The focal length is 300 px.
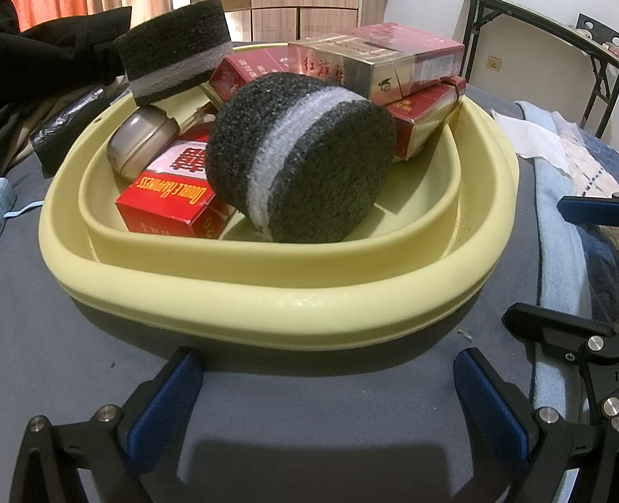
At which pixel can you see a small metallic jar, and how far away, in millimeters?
(139, 144), 126 millimeters

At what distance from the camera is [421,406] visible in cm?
9.6

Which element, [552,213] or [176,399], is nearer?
[176,399]

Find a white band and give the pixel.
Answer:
(275,148)

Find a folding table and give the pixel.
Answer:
[549, 26]

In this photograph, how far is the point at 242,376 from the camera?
0.106 meters

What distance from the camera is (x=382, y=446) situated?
88 millimetres

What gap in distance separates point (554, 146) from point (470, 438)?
0.263m

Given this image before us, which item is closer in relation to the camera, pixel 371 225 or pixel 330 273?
pixel 330 273

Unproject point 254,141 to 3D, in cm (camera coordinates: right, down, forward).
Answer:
(-1.6, -3.1, 7.9)

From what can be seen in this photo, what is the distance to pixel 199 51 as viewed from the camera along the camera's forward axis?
0.110 metres

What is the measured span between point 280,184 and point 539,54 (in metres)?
2.067

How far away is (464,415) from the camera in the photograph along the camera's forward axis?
9.1 centimetres

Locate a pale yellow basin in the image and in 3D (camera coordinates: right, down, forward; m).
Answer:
(282, 296), at (-0.007, 0.011, 0.073)

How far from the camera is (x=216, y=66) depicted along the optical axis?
12.0 cm

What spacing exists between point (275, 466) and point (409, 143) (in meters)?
0.135

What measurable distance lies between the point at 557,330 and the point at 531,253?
62 mm

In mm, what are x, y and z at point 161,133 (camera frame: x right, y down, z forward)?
(-77, -62, 132)

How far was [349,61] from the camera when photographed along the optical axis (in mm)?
94

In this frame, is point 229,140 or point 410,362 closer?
point 229,140

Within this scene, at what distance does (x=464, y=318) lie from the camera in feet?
0.378
